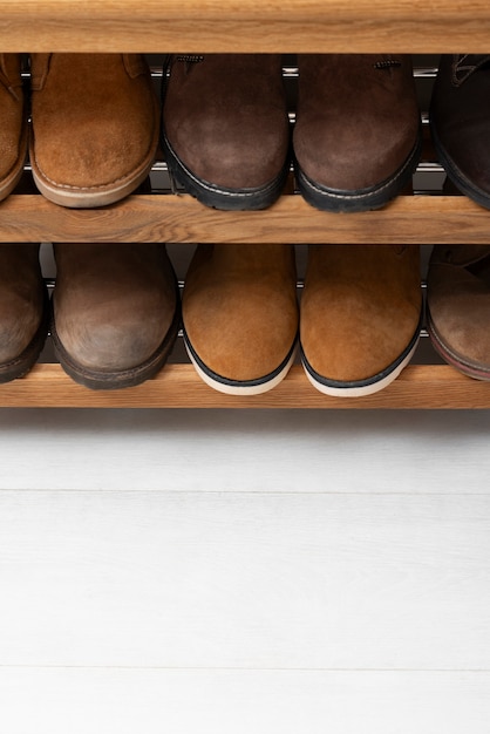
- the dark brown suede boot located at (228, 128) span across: 11.0 cm
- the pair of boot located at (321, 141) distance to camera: 115.9 cm
